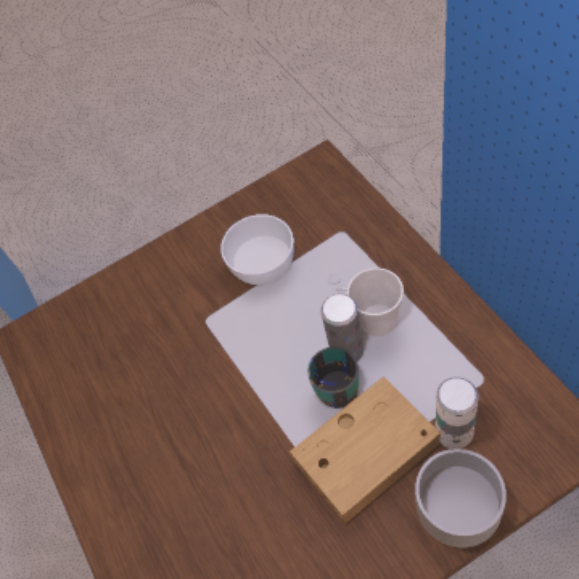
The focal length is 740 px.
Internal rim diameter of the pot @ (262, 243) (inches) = 4.7
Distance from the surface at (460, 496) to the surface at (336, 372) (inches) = 10.1
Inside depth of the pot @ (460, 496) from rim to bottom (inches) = 2.3
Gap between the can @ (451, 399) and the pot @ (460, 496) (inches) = 0.8
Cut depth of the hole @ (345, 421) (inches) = 0.6
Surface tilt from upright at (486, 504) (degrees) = 90
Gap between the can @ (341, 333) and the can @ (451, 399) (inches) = 6.0
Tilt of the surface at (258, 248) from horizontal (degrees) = 0
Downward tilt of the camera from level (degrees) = 57
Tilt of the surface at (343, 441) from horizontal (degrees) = 0
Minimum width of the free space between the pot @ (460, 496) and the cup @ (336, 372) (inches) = 5.8
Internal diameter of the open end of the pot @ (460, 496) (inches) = 4.1
